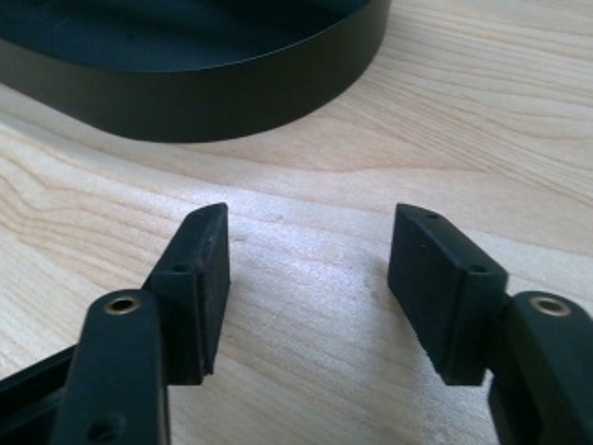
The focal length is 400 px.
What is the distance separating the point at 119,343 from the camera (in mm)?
55

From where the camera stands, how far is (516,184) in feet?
0.415

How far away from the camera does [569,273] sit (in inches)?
4.40

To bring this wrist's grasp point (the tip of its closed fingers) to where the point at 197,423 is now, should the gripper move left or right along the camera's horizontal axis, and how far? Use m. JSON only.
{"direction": "left", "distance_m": 0.026}

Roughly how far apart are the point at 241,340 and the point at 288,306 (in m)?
0.015

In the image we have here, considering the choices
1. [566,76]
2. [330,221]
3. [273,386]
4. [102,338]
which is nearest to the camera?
[102,338]

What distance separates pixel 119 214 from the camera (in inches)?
4.78

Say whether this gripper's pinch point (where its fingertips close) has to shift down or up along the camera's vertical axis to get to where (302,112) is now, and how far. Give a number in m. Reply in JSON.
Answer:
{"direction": "up", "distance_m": 0.044}

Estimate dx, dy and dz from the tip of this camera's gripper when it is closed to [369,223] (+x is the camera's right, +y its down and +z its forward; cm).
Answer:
(1.8, -0.6, 0.7)

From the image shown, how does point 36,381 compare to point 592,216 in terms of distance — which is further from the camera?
point 592,216

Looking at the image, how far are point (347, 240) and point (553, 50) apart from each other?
0.117 meters

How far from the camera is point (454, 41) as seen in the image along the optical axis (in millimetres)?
161

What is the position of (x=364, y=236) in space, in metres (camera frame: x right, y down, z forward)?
(0.019, 0.004, 0.117)

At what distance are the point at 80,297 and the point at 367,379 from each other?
79 millimetres

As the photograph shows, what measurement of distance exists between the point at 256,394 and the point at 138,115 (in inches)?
3.50

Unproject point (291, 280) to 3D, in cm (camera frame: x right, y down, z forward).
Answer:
(-0.1, 1.6, 11.0)

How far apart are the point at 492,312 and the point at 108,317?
0.062 meters

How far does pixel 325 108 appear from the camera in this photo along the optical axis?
14.3cm

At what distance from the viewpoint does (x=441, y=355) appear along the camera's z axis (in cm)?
7.5

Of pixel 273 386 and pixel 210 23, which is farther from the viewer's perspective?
pixel 210 23

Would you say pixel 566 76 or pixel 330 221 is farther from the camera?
pixel 566 76

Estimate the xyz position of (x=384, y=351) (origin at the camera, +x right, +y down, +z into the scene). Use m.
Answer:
(0.022, 0.032, 0.101)

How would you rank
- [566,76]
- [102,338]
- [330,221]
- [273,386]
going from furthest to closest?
[566,76]
[330,221]
[273,386]
[102,338]

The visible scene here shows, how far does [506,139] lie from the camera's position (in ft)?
0.444

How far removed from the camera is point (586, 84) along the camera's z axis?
14.9 centimetres

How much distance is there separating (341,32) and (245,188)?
55 mm

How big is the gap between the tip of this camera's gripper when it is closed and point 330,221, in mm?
12
